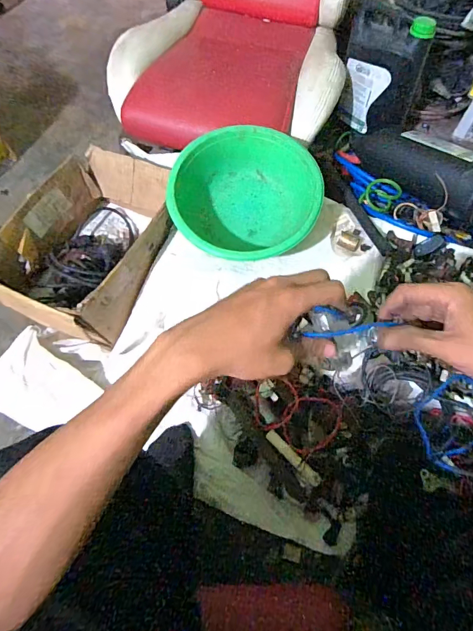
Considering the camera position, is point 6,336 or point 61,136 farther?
point 61,136

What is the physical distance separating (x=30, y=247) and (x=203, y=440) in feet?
1.541

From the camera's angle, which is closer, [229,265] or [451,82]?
[229,265]

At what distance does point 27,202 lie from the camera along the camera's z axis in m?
0.719

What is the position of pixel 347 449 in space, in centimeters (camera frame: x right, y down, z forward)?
(19.6, 22.7, 71.1)

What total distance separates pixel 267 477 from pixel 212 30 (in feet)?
3.320

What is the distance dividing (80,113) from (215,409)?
0.918 meters

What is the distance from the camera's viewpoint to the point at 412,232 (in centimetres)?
71.7

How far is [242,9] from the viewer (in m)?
0.934

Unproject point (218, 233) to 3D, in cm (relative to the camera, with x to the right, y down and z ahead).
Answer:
(-3.3, -16.7, 77.4)

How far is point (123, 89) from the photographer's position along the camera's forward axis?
2.701ft

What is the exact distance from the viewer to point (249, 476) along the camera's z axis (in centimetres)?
73.8

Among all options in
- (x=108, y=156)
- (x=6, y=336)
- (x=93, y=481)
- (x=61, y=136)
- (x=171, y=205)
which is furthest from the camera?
(x=61, y=136)

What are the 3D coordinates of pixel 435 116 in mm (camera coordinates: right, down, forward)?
(556, -554, 972)

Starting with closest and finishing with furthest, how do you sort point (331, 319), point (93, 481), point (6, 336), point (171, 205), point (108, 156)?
1. point (93, 481)
2. point (331, 319)
3. point (171, 205)
4. point (108, 156)
5. point (6, 336)

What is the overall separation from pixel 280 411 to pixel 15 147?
2.968 feet

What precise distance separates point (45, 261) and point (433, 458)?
30.56 inches

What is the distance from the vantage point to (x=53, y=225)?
77.8 centimetres

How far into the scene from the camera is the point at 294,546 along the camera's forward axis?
708 mm

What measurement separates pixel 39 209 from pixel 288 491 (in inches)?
26.02

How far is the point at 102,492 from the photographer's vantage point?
0.948 ft

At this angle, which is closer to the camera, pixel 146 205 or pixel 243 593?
pixel 243 593

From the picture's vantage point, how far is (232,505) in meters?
0.743
